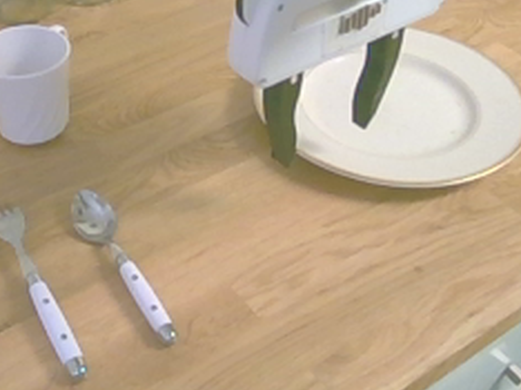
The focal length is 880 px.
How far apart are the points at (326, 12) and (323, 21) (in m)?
0.007
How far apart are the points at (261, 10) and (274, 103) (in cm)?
10.7
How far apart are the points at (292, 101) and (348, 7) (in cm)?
8.1
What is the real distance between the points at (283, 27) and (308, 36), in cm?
2.8
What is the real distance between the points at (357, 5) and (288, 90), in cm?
7.8
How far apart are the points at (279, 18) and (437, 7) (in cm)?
17.1
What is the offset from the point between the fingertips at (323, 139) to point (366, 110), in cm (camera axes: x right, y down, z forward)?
3.6, -2.4, 0.5
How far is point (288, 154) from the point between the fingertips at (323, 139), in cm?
5.2
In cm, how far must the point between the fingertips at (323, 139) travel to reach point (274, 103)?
8.2
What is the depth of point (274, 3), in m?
0.577
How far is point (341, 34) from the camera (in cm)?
63.4
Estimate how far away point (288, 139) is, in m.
0.674
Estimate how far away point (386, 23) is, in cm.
65.9
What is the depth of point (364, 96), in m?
0.724
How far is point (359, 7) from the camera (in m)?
0.631
